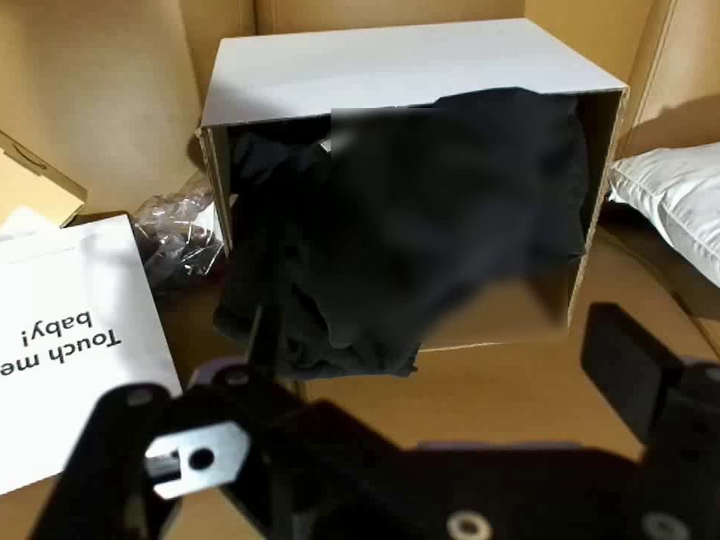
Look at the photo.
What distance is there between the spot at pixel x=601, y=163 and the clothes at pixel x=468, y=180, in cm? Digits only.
18.9
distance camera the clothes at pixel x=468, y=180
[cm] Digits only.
45.1
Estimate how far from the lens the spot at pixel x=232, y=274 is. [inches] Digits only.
21.8
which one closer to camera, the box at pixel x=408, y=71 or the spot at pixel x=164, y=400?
spot at pixel x=164, y=400
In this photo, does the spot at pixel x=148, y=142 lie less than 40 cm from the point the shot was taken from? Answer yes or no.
No
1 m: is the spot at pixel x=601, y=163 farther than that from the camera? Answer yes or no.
No
